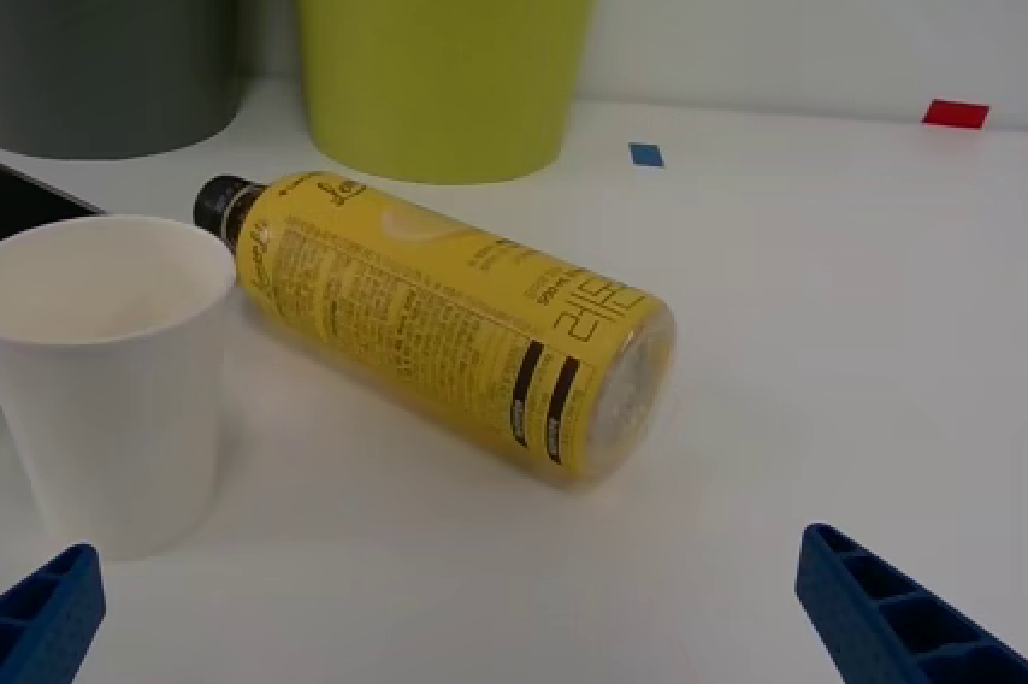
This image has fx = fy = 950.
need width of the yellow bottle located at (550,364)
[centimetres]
6.4

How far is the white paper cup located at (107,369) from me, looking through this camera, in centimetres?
23.5

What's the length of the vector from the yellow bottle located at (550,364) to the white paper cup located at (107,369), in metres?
0.128

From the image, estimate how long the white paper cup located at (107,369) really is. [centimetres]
9.9

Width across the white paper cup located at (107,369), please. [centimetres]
6.1

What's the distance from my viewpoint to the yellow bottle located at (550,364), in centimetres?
28.9

